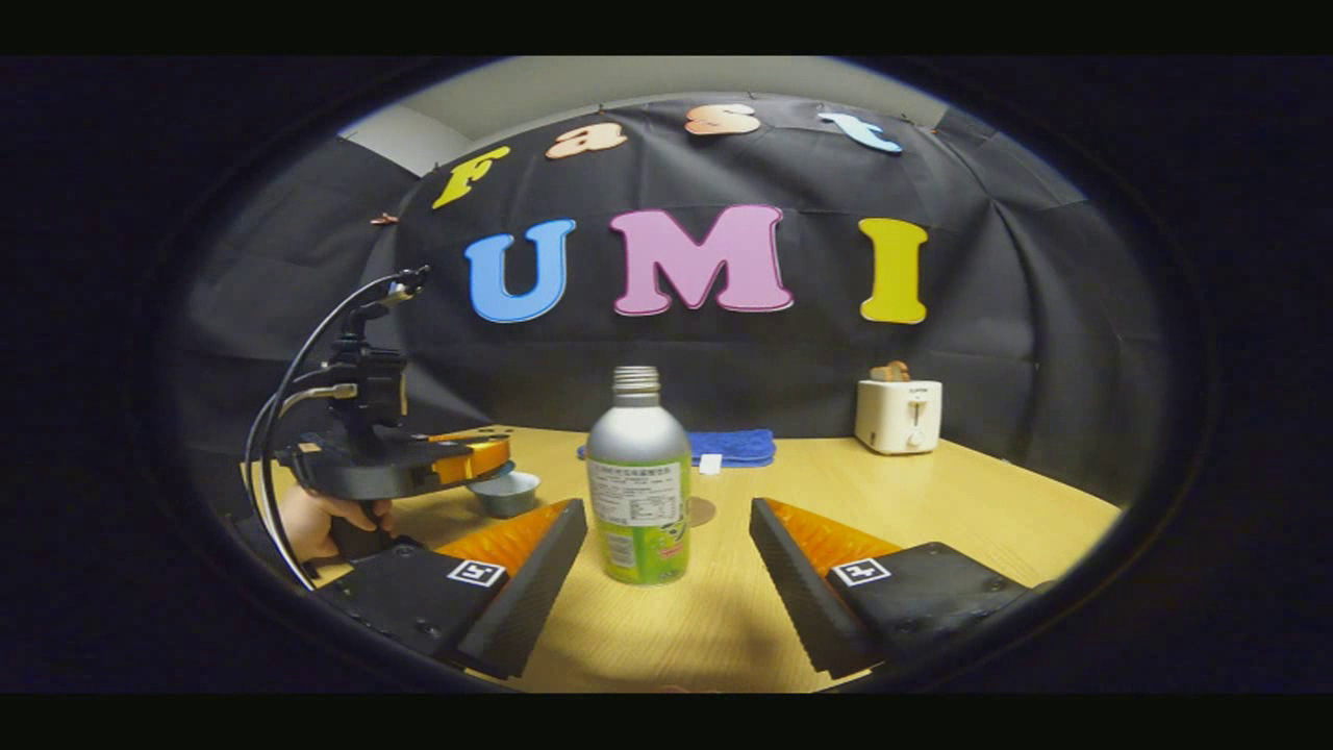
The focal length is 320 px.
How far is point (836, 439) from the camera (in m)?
0.62
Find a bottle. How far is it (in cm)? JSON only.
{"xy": [636, 454], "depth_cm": 18.2}
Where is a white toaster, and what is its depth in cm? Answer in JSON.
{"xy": [900, 407], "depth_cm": 44.0}
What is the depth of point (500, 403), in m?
0.74
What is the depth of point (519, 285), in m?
0.65
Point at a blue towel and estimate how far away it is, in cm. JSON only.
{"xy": [747, 449], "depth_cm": 54.7}
